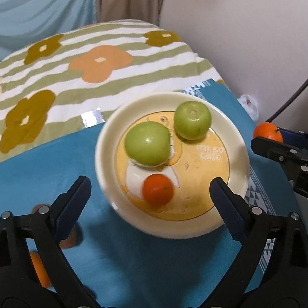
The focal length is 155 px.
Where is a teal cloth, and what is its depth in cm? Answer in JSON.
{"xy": [26, 162], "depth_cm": 18.5}
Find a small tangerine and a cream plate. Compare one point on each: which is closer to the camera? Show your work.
Small tangerine: at (158, 190), depth ≈ 15.4 cm
Cream plate: at (107, 142), depth ≈ 18.5 cm
Comparison: 15.4 < 18.5
Closer: small tangerine
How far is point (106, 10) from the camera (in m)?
0.876
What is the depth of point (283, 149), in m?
0.101
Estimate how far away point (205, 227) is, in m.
0.137
